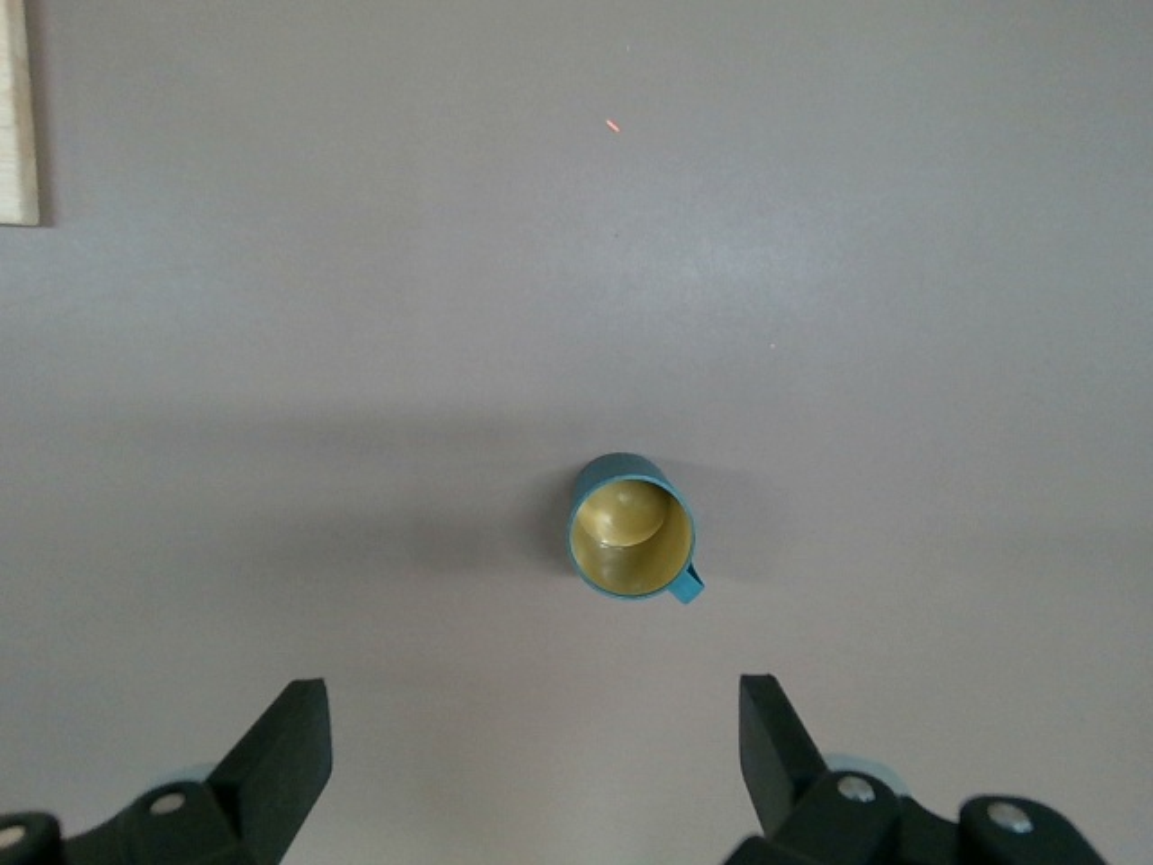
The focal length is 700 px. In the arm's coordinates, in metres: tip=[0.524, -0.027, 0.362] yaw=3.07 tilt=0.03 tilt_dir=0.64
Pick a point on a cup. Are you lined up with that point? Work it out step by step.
Cup: pixel (631, 521)
Going straight down, the gripper lands at: (572, 449)
Gap right in the picture ≈ 0.044 m
Gap up in the picture ≈ -0.056 m
Picture right, in the arm's axes = (cos(yaw), sin(yaw)) = (cos(3.07), sin(3.07)) = (-0.997, 0.072)
Picture up, in the arm's axes = (-sin(yaw), cos(yaw)) = (-0.072, -0.997)
Move = gap right × picture right + gap up × picture up = 0.044 × (-0.997, 0.072) + (-0.056) × (-0.072, -0.997) = (-0.040, 0.059) m
New position = tip + move = (0.524, -0.027) + (-0.040, 0.059) = (0.484, 0.032) m
Distance to move = √((-0.040)² + 0.059²) = 0.071 m
Lined up (within 0.02 m)? 0.071 ≥ 0.02, so no
